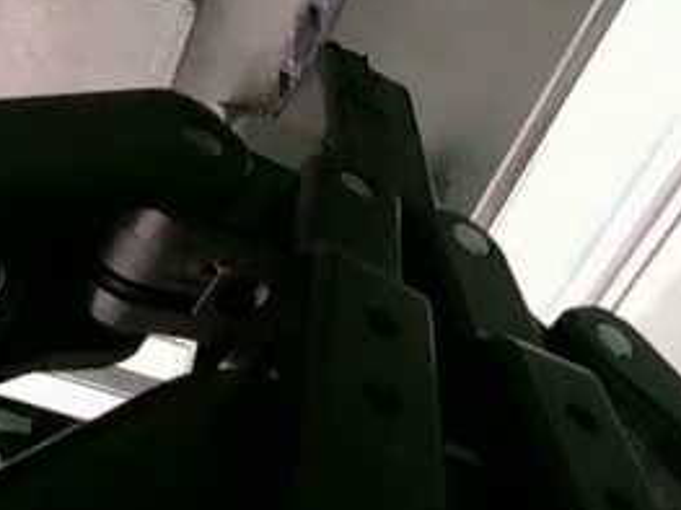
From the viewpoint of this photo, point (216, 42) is 21cm away.
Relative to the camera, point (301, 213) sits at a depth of 11cm.
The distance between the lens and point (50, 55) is 21cm.
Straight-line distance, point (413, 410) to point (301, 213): 3cm.
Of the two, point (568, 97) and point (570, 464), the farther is point (568, 97).
